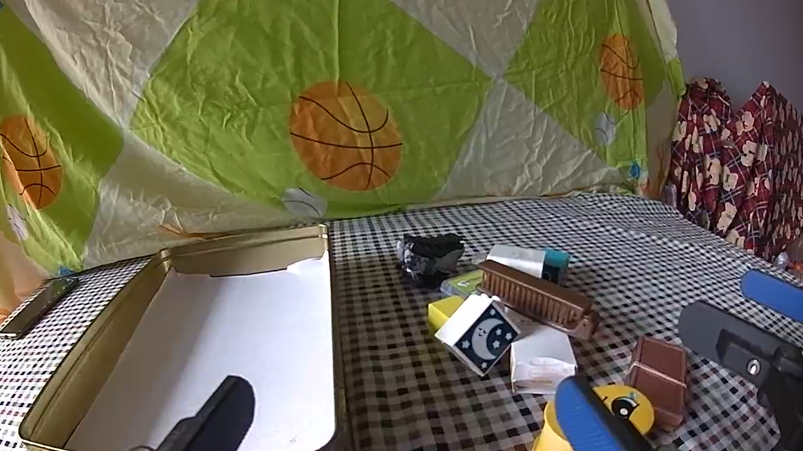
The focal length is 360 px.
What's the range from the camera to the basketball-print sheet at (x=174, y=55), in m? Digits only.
0.339
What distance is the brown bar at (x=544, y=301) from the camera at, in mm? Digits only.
230
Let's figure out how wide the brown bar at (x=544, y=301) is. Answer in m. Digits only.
0.028
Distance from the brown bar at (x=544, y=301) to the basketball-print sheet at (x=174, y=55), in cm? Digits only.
50.8
